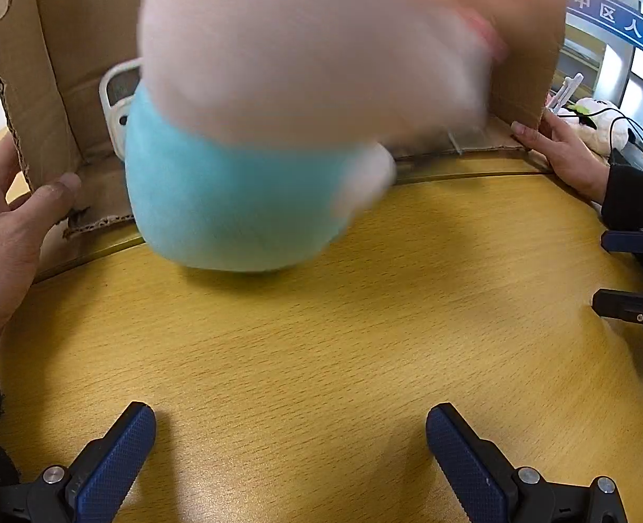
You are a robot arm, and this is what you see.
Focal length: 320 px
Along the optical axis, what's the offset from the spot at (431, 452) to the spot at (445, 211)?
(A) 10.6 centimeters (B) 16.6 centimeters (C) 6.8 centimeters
A
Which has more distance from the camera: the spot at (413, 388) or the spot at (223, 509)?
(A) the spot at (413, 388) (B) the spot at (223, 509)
A
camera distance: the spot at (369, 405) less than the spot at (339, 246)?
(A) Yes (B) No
A
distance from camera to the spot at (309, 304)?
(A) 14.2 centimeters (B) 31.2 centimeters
A
